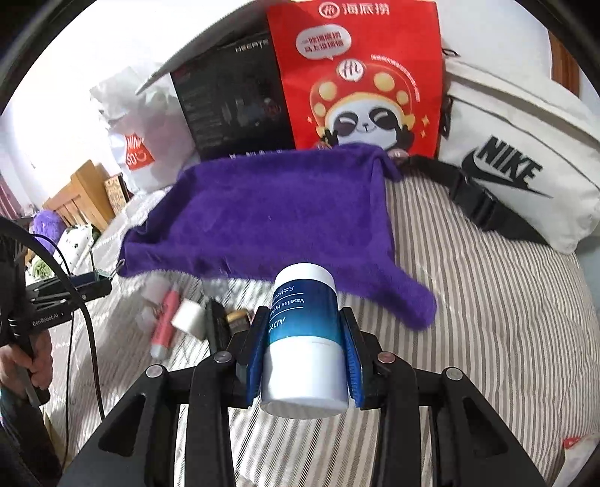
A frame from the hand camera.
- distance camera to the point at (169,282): 0.230 m.
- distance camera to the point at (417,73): 0.207 m.
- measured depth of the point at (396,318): 0.174 m.
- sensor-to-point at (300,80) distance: 0.259 m.
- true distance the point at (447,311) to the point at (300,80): 0.336 m.
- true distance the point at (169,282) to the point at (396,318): 0.237 m.
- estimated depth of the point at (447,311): 0.168 m.
